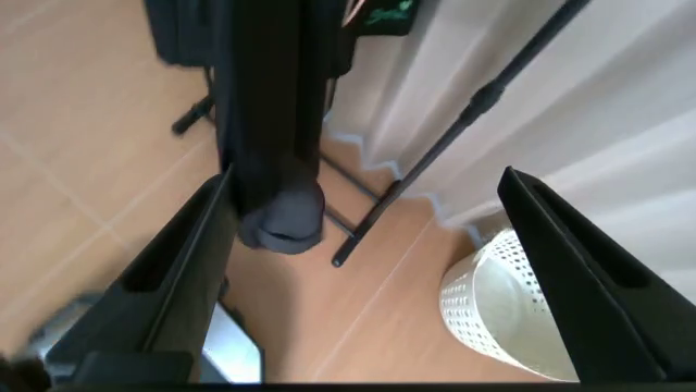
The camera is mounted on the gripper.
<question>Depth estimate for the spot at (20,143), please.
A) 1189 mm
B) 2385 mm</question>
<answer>A</answer>
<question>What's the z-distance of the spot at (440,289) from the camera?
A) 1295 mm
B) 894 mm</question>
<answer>A</answer>
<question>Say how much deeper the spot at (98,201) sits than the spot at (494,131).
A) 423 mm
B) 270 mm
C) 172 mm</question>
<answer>B</answer>
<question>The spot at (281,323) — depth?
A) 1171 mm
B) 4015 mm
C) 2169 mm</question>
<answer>A</answer>
